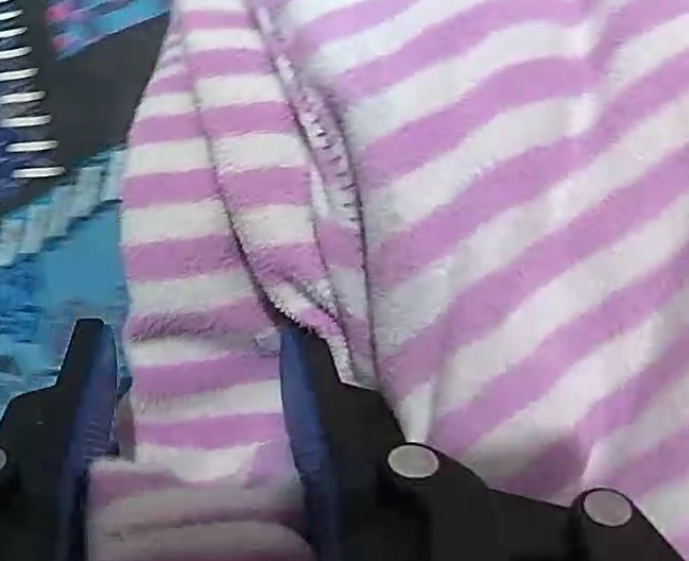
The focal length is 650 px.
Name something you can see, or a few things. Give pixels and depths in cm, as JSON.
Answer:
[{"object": "pink-and-white striped pants", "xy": [520, 44], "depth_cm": 13.2}]

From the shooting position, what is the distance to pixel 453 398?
0.368 ft

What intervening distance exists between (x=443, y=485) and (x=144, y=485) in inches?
1.93

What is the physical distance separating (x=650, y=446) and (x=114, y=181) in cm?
14.3

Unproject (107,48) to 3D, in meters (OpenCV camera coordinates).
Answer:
(-0.071, -0.070, 0.180)

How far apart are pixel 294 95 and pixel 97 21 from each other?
0.10m

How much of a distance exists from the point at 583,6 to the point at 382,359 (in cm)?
9.7

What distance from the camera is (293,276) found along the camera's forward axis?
119 millimetres

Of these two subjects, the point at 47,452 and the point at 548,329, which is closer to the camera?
the point at 47,452

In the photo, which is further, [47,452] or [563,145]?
[563,145]

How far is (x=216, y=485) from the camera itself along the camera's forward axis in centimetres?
10.7

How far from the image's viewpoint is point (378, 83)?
12.3cm

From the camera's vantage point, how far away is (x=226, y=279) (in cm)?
12.2

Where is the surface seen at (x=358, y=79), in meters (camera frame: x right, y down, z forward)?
(0.003, -0.039, 0.123)

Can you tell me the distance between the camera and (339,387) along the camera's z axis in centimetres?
10.5

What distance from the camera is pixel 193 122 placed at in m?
0.13

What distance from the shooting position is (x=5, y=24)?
191 millimetres

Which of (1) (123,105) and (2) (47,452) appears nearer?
(2) (47,452)
